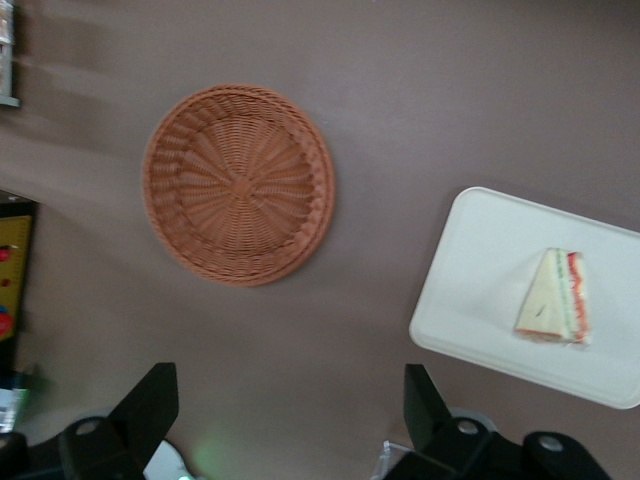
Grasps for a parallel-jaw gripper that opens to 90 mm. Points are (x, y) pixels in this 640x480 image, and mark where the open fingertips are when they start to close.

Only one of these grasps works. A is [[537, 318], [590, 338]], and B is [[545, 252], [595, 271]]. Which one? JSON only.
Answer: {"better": "A", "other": "slips"}

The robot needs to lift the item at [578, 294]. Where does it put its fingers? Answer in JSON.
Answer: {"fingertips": [[565, 347], [589, 289]]}

